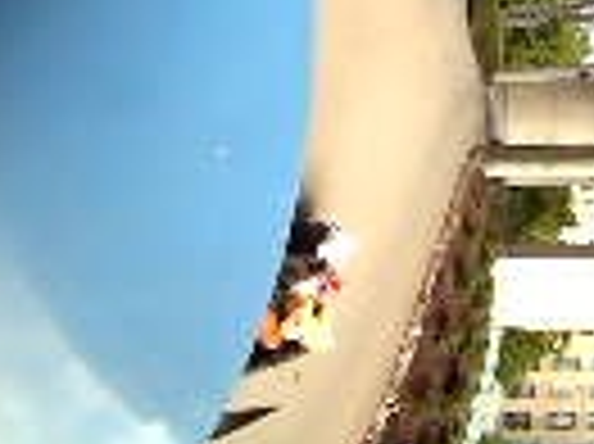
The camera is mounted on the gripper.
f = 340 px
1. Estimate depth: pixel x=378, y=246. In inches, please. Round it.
104 inches.
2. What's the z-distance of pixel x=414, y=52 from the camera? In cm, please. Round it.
270 centimetres.
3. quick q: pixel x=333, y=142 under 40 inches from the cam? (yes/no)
No.
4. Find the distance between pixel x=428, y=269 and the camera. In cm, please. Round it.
429 centimetres.
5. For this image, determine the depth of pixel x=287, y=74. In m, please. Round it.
0.27 metres.
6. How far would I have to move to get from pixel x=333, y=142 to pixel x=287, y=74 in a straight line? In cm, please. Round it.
157 centimetres.
